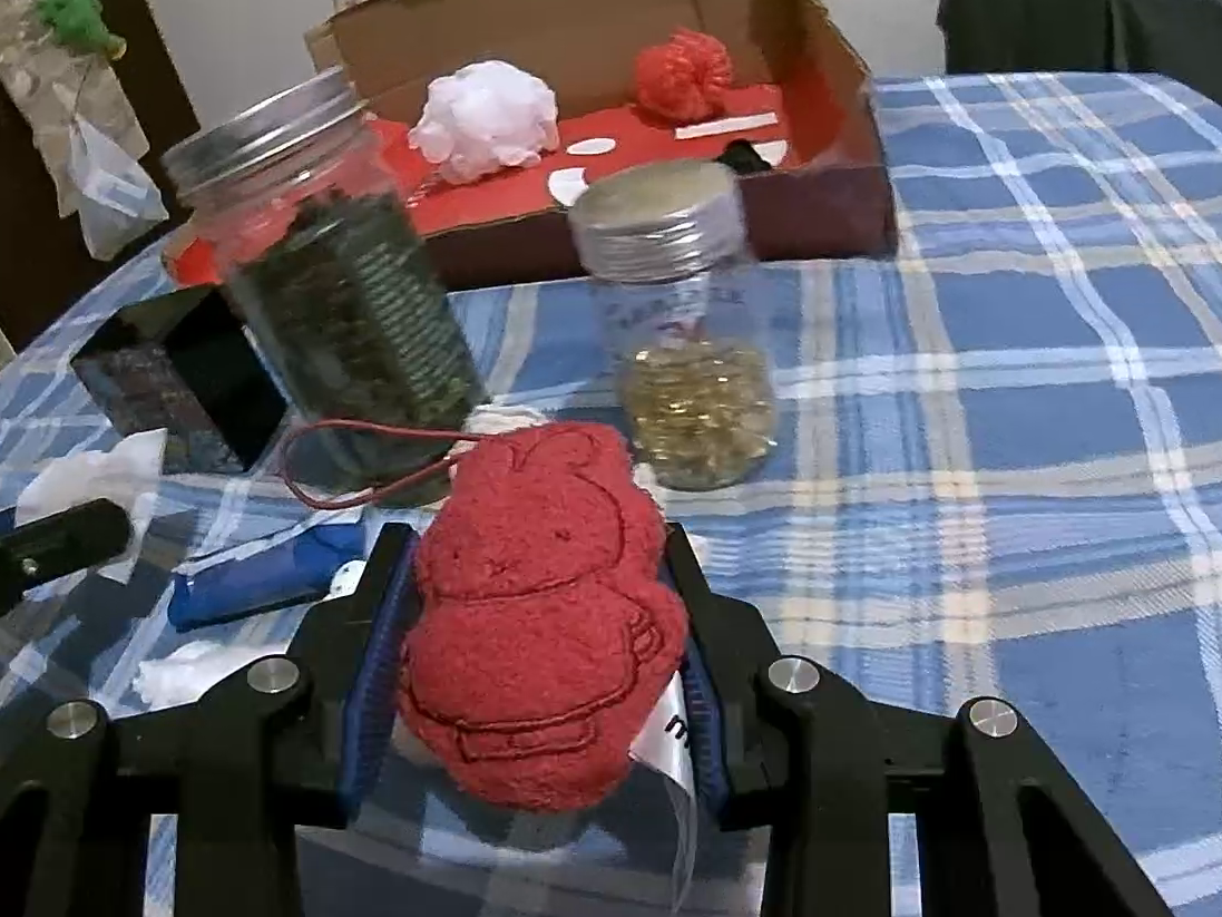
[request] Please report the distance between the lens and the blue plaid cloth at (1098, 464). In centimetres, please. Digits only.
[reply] 13.0
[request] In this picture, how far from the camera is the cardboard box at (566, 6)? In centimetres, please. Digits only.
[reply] 43.9
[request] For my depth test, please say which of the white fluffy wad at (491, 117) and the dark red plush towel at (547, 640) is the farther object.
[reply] white fluffy wad
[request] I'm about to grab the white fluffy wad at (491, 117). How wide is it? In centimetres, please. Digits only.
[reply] 9.6
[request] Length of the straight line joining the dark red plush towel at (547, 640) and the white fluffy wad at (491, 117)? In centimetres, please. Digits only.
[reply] 36.9
